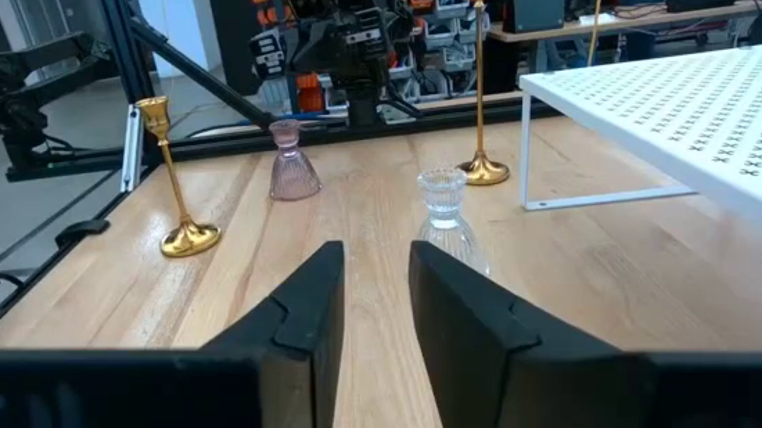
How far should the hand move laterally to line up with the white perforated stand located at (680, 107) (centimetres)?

Close to 21.4 cm right.

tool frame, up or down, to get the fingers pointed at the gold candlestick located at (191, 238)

You'd move down.

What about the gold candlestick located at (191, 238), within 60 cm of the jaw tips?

yes

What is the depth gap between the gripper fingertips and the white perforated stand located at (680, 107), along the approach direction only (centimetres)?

Around 18.8 cm forward.

